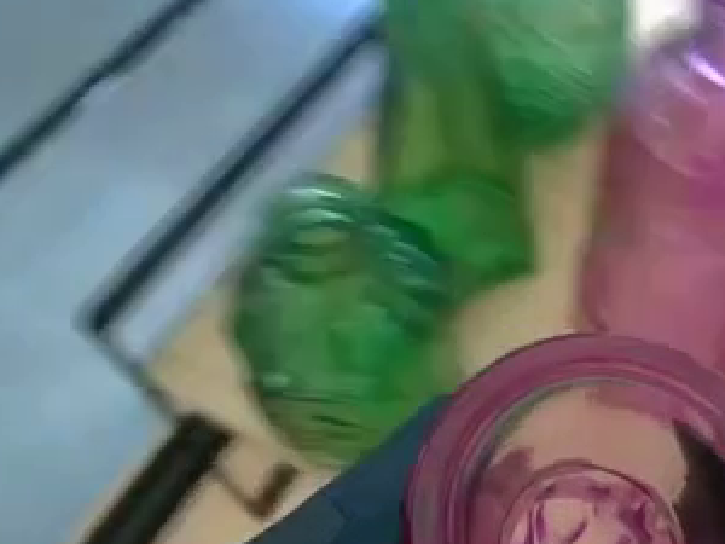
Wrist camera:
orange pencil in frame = nope
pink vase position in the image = (605, 530)
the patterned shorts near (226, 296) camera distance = not in view
